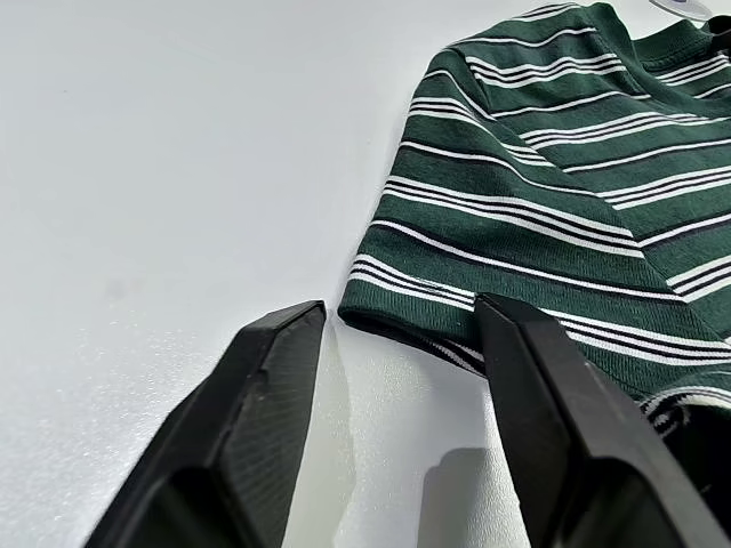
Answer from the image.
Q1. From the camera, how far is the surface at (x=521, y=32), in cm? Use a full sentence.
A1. The surface at (x=521, y=32) sits 19.3 cm from the camera.

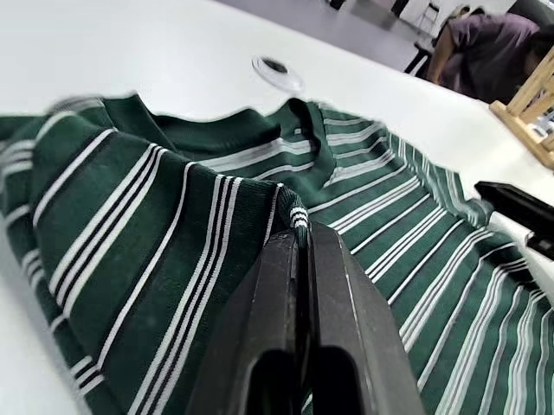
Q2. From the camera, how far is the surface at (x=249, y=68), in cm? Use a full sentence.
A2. The surface at (x=249, y=68) sits 30.0 cm from the camera.

